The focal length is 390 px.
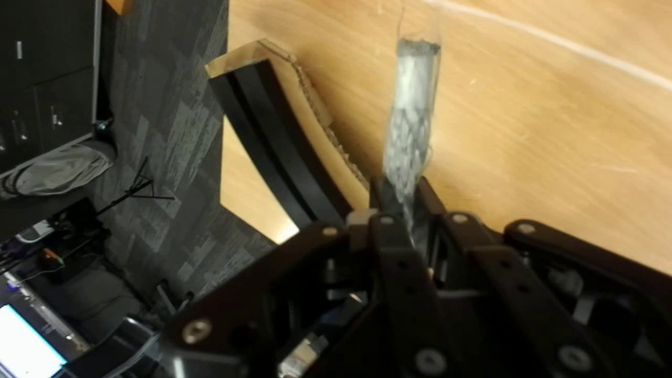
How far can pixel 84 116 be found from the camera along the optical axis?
2.170 metres

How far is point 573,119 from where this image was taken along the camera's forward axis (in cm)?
27.1

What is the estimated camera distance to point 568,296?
114mm

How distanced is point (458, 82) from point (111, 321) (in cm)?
456.9

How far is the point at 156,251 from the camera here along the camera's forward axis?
3289 millimetres

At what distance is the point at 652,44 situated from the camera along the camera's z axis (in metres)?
0.228

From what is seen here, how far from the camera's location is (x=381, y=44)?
315mm

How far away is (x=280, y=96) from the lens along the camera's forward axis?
1.055 ft

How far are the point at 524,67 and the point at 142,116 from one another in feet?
7.796

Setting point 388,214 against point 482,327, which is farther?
point 388,214

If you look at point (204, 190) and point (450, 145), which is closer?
point (450, 145)

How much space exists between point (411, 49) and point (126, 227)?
373.7 centimetres

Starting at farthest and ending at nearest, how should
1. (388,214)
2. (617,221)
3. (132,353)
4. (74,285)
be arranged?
(74,285)
(132,353)
(617,221)
(388,214)

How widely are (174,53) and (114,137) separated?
1086 millimetres

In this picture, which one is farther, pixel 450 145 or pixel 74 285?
pixel 74 285

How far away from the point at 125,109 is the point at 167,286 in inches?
76.35

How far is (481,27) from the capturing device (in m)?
0.270

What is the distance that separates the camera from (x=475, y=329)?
0.084 metres

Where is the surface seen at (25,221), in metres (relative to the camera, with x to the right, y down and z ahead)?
(-2.216, 0.215, 2.746)

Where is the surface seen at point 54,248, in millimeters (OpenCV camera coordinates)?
(-2503, 510, 3418)

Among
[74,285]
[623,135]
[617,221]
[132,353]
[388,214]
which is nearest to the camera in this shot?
[388,214]

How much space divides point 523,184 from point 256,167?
0.237 metres

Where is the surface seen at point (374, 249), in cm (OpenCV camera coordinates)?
(1.0, 1.6, 10.3)
